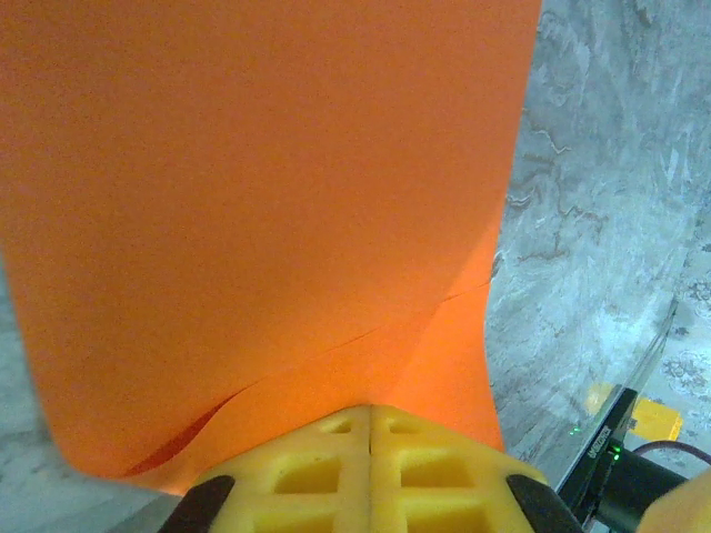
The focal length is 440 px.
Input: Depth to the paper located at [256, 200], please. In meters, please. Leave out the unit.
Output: 0.060
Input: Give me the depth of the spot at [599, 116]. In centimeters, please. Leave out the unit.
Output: 15.0
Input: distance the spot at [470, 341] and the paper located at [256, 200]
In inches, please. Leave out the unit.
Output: 3.2
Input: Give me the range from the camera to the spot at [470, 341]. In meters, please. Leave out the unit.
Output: 0.122
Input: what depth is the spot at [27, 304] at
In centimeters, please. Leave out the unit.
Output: 4.3
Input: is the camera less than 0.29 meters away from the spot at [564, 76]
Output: Yes
